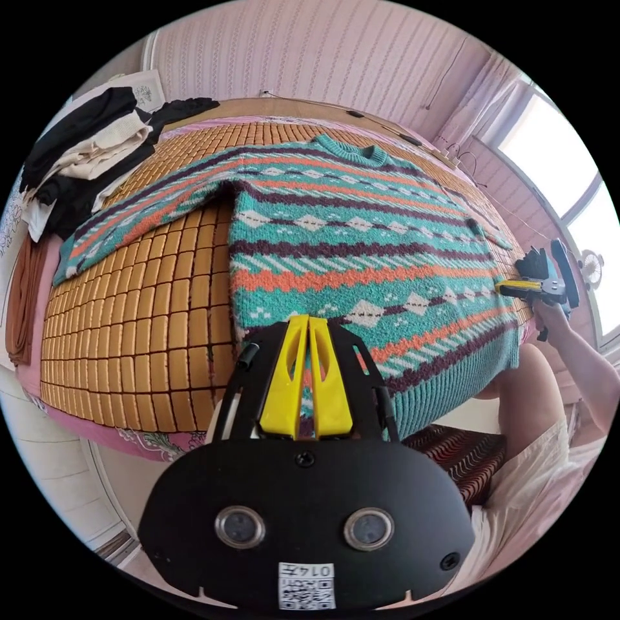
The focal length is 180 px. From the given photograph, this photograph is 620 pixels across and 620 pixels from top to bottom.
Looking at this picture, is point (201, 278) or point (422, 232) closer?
point (201, 278)

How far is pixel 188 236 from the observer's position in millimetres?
200

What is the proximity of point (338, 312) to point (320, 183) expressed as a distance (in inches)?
9.67

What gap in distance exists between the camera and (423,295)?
0.734 ft

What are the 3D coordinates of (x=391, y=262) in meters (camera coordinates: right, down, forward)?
(0.109, -0.075, 0.234)

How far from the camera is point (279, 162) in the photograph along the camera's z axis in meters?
0.28

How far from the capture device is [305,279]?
0.641ft

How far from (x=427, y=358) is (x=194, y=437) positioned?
0.28 meters

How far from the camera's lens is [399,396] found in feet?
0.57

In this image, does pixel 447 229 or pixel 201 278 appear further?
pixel 447 229

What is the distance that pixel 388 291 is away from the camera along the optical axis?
0.22 m

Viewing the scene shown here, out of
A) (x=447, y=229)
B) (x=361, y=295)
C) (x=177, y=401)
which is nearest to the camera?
(x=177, y=401)

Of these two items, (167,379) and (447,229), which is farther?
(447,229)

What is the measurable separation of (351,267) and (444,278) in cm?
16.7

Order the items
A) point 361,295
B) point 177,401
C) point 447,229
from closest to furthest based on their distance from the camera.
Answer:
point 177,401
point 361,295
point 447,229

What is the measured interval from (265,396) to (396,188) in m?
0.48

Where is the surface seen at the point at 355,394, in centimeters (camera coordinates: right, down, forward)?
(1.8, 3.3, 7.2)

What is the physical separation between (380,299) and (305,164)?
1.024ft

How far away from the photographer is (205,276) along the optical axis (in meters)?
0.19

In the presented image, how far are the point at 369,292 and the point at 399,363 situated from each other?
3.51 inches

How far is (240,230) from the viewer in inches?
7.43

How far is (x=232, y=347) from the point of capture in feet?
0.56

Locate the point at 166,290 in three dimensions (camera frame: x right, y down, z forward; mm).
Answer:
(-173, -31, 173)
